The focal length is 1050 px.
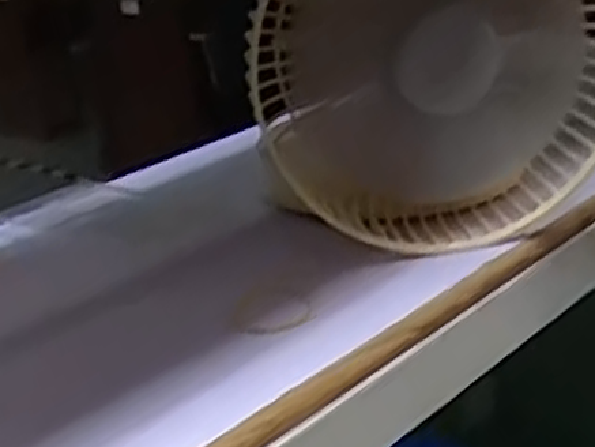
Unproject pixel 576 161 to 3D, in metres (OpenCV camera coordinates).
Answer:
(0.150, -0.033, 0.554)

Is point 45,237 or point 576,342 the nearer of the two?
point 45,237

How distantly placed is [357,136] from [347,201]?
0.04 meters

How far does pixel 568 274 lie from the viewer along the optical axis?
2.022 ft

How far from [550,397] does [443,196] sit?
533 mm

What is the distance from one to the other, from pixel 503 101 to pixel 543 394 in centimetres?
56.9

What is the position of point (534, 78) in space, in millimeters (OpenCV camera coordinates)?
(122, -75, 531)

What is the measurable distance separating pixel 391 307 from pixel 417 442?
18.8 cm

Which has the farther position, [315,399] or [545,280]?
[545,280]

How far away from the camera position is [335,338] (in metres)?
0.47

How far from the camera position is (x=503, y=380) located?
1.06 metres

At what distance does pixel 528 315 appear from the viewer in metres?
0.63

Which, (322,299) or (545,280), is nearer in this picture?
(322,299)

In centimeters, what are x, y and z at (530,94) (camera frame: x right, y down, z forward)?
(12.1, -6.7, 53.7)

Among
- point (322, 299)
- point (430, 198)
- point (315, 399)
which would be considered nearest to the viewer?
point (315, 399)

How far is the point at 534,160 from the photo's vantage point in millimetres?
581

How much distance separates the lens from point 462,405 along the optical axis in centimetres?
109.5

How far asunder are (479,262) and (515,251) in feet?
0.08

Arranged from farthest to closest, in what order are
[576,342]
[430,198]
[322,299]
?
[576,342], [430,198], [322,299]

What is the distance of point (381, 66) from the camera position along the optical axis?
52.4 cm

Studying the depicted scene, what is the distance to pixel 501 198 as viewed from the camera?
0.58 meters

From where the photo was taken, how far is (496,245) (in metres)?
0.54

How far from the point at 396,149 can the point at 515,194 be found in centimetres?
8.1
